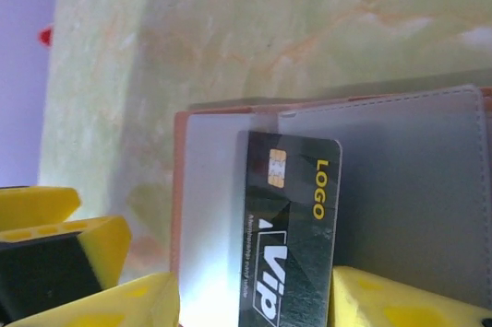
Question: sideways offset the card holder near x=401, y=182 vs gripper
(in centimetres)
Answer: 4 right

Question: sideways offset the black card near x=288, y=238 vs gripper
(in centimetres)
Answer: 1 right

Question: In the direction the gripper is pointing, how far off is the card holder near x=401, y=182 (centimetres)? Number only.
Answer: 1

